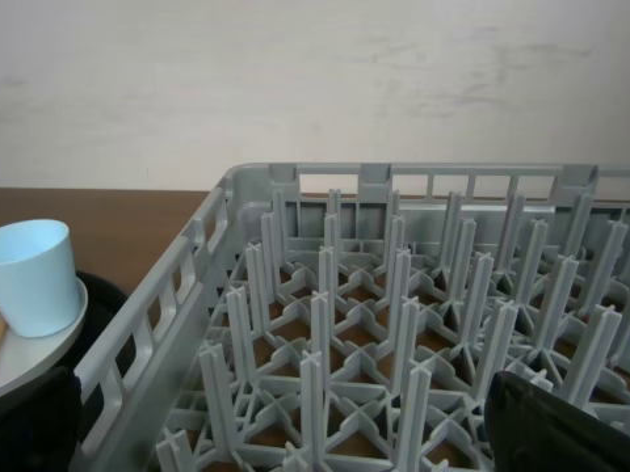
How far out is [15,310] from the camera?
0.327 metres

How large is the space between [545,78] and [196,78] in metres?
0.447

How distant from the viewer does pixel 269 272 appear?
38.4 centimetres

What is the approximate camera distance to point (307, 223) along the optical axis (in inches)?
18.35

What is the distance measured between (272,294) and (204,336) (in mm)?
75

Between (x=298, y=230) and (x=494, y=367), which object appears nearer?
(x=494, y=367)

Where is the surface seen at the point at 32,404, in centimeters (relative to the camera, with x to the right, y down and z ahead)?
(-5.2, 3.1, 7.4)

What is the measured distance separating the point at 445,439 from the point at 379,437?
0.041m

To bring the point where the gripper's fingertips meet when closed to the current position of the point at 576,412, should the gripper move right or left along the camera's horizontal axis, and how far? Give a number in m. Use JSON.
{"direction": "right", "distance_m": 0.052}

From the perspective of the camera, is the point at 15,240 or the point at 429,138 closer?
the point at 15,240

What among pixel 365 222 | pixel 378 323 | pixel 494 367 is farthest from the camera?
pixel 365 222

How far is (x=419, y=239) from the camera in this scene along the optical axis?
17.91 inches

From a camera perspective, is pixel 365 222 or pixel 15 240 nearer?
pixel 15 240

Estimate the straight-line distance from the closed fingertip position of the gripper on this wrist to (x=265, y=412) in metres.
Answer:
0.196

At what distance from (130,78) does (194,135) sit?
120 mm

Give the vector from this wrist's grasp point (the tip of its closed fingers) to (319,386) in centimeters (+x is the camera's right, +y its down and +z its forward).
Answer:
(1.0, 4.4, 12.8)

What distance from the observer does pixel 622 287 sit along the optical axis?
0.401 m

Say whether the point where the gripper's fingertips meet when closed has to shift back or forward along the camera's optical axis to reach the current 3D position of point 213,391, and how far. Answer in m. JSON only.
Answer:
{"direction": "forward", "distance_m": 0.139}

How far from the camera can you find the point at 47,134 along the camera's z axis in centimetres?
64.1

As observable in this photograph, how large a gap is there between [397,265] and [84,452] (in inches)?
9.08

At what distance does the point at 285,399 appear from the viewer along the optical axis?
0.281m

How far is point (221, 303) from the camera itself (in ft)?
1.236

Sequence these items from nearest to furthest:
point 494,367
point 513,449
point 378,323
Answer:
point 513,449 < point 494,367 < point 378,323

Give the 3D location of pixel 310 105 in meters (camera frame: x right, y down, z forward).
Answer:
(-0.007, -0.178, 0.581)

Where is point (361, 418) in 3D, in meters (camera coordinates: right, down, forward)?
(0.029, 0.115, 0.271)

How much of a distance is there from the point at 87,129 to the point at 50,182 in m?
0.131

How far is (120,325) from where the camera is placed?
0.224 m
